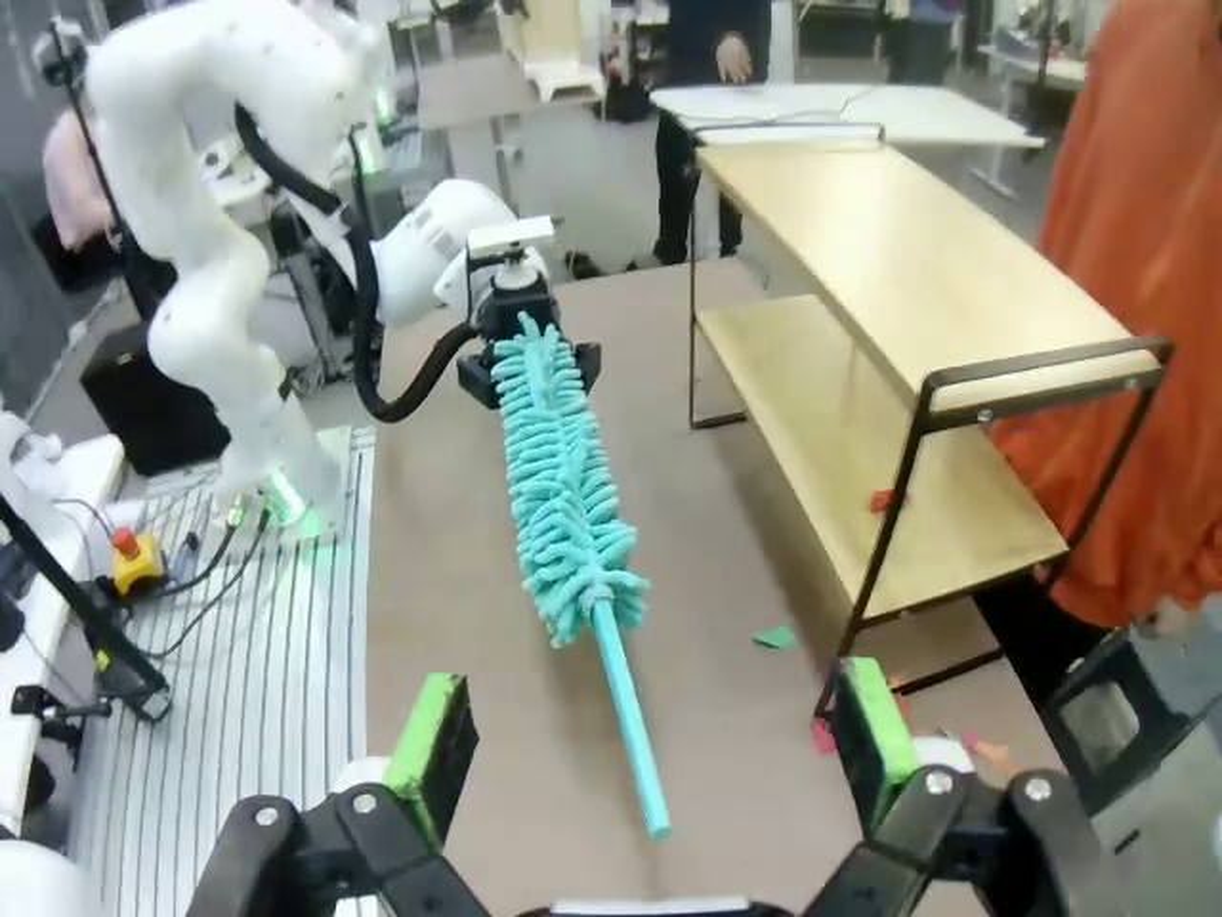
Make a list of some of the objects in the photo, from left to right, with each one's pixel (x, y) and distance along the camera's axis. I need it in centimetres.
white table: [92, 469], 93.5 cm
red emergency stop button: [125, 541], 84.2 cm
black box: [163, 425], 207.9 cm
green paper scrap: [776, 639], 61.4 cm
white table: [905, 115], 176.7 cm
white table: [1062, 73], 275.8 cm

